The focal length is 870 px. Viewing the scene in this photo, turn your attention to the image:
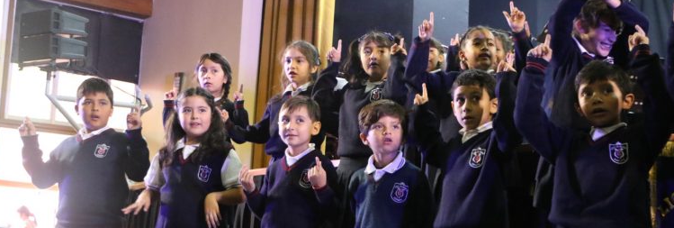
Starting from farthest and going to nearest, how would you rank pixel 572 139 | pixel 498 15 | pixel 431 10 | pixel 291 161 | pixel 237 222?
1. pixel 498 15
2. pixel 431 10
3. pixel 237 222
4. pixel 291 161
5. pixel 572 139

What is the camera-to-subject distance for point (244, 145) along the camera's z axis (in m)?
6.09

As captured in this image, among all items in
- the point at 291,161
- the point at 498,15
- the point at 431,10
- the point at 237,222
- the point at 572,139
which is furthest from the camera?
the point at 498,15

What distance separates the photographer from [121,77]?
7589 mm

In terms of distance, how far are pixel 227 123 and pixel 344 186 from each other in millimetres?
1005

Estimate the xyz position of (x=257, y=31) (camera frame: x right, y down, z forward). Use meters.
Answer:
(-0.58, -0.60, 6.32)

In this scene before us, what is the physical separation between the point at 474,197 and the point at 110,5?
5.32 metres

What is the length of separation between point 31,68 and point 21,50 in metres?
1.14

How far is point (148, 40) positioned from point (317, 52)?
3.95 meters

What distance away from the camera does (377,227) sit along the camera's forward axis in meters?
2.89

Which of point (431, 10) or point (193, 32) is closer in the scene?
point (431, 10)

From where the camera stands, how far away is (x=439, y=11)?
5387 mm

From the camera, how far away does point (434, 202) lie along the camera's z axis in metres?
2.96

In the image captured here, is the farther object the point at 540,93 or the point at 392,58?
the point at 392,58

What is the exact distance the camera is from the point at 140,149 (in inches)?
150

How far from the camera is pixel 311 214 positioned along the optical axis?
3138 millimetres

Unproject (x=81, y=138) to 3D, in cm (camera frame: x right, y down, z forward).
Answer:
(-113, 11, 381)

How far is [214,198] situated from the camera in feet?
10.9

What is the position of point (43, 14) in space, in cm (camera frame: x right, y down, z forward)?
(-204, -69, 601)

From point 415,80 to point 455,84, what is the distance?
0.38m

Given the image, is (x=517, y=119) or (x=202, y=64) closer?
(x=517, y=119)

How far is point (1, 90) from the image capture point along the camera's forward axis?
23.2 feet

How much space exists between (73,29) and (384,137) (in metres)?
3.78
